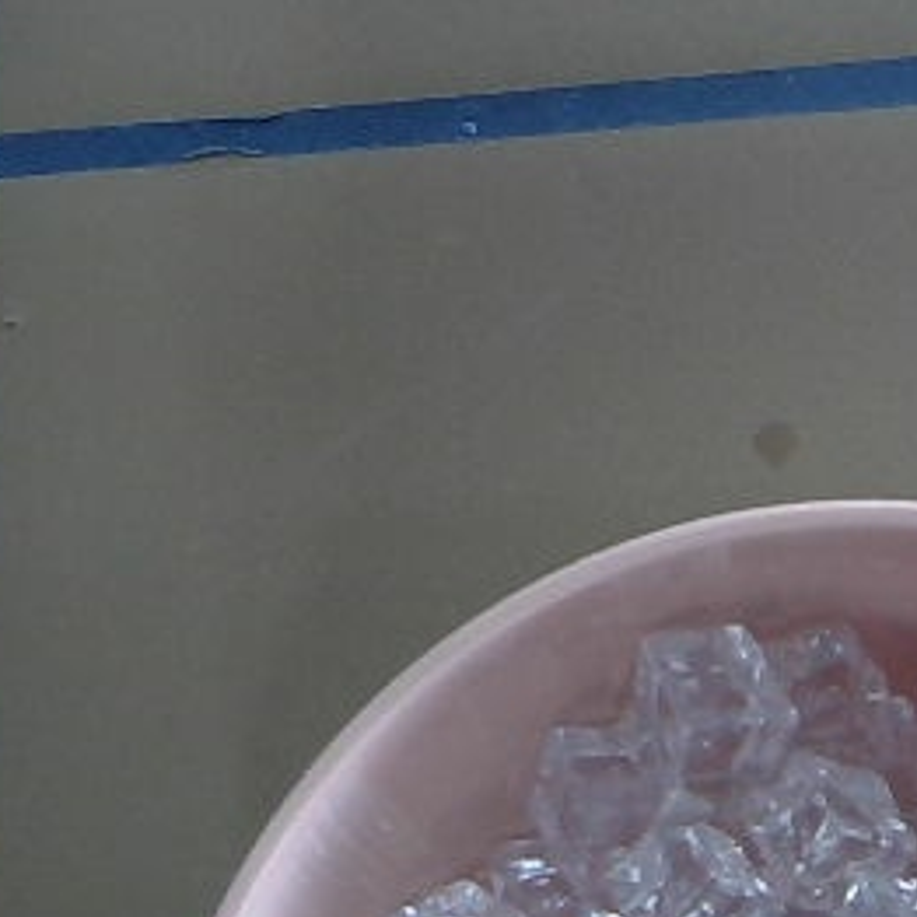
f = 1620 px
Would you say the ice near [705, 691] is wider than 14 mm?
yes

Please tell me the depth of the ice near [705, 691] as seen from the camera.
26.9 cm

